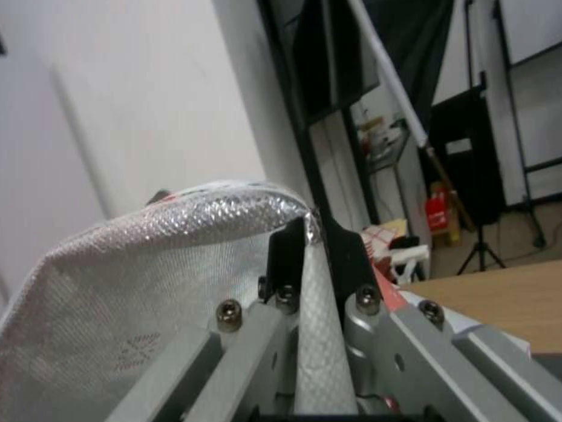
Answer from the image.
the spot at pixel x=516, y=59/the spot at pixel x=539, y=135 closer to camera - The spot at pixel x=516, y=59
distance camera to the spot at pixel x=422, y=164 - 2.55 m
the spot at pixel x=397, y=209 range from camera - 1.79 m
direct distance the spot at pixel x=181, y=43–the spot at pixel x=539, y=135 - 2.59 m
